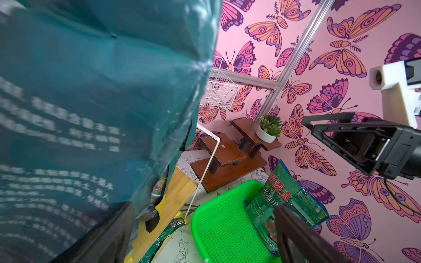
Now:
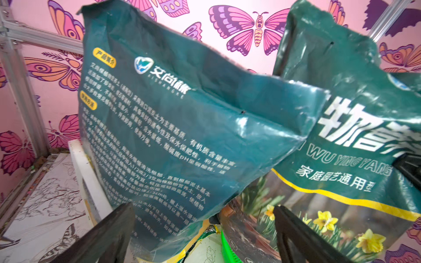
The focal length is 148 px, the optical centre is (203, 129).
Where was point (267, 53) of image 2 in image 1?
[224, 29]
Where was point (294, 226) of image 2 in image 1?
on the gripper
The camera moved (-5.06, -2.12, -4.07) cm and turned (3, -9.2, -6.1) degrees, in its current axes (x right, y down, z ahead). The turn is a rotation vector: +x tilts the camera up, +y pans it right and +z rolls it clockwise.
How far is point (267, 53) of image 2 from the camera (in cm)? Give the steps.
Match in image 1: (224, 29)
Lens distortion: small, but non-square pixels can throw off triangulation
Estimated depth ≈ 57.3 cm
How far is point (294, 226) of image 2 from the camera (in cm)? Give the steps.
Match in image 1: it moves with the camera, so can't triangulate
Estimated depth ≈ 7.6 cm
